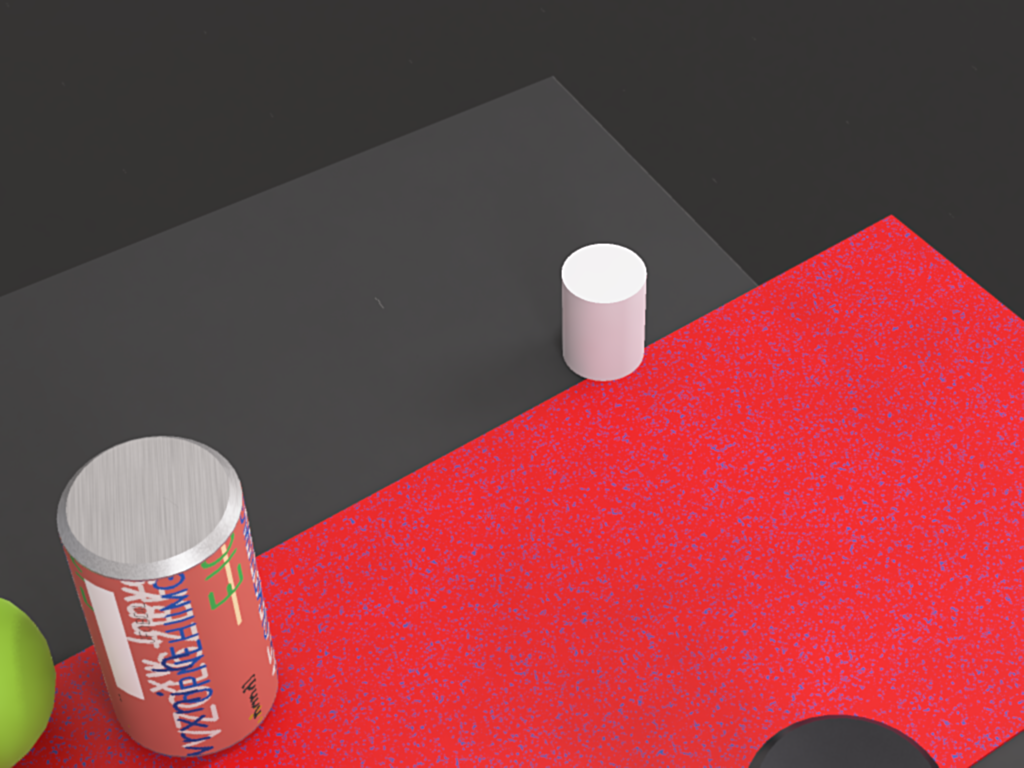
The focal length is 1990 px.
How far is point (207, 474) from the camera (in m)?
0.714
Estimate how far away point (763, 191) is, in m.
2.388
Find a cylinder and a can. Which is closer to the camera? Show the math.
Cylinder: at (603, 311), depth ~ 87.2 cm
Can: at (171, 593), depth ~ 69.6 cm
Depths: 69.6 < 87.2
Closer to the camera: can
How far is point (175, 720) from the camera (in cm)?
75.3
